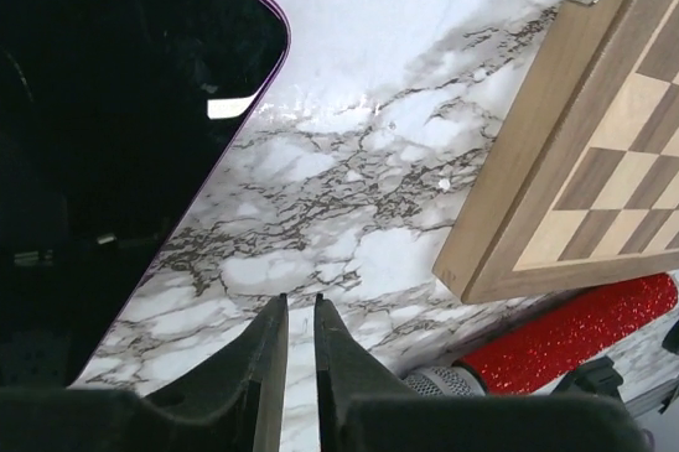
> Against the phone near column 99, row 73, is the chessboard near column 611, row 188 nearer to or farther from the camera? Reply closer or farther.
farther
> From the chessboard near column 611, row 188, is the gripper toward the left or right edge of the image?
left
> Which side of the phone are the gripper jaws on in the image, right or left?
right
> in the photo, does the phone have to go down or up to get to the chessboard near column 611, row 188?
down
